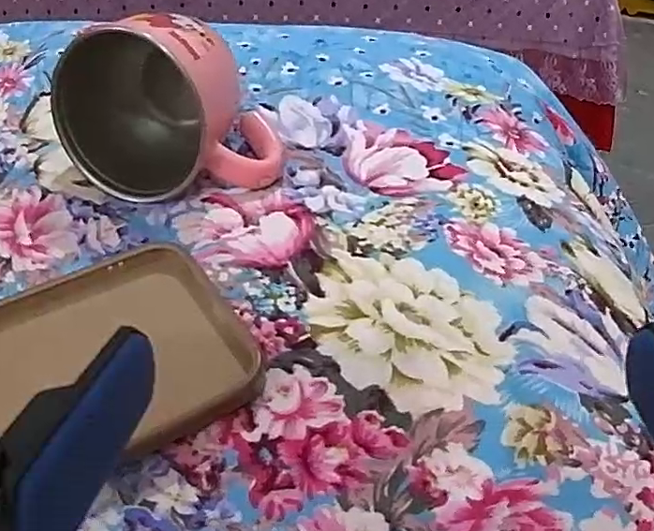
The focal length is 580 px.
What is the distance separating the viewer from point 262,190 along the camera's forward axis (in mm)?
251

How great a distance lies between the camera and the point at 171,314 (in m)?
0.196

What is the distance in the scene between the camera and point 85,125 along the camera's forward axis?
0.804 feet

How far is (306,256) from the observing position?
0.699 ft

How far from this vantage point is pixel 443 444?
0.162m

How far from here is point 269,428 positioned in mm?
169

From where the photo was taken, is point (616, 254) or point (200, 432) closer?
point (200, 432)

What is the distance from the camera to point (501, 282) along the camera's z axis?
0.202 m

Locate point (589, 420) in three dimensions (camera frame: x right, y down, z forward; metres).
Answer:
(0.079, 0.051, 0.161)

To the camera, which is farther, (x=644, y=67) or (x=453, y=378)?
(x=644, y=67)

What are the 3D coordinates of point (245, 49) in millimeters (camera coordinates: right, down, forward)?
(-52, -130, 334)

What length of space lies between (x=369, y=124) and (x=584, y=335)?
6.03 inches

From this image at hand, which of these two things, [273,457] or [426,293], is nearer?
[273,457]

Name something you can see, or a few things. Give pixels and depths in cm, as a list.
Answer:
- tan phone case (49, 350): 18.0 cm
- pink mug (161, 107): 26.5 cm

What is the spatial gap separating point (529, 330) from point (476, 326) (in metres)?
0.018

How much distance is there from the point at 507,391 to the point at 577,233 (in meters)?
0.099

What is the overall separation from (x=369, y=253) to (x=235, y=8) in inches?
30.26

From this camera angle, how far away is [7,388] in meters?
0.168
